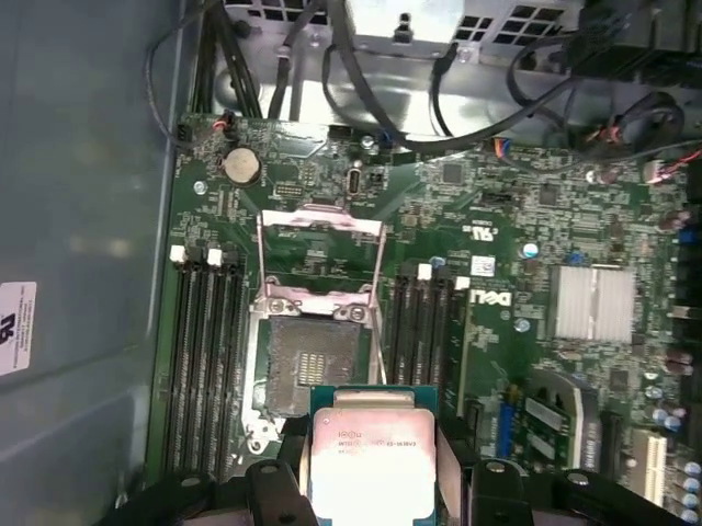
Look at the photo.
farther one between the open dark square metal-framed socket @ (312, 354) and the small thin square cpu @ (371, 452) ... the open dark square metal-framed socket
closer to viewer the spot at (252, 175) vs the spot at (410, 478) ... the spot at (410, 478)
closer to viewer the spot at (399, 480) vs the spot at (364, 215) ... the spot at (399, 480)
